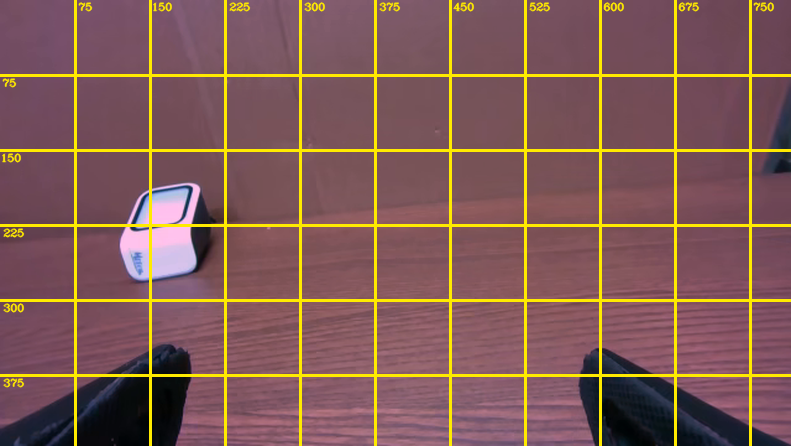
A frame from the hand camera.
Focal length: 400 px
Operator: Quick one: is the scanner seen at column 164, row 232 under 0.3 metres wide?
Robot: yes
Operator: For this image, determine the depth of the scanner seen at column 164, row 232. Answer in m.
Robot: 0.515
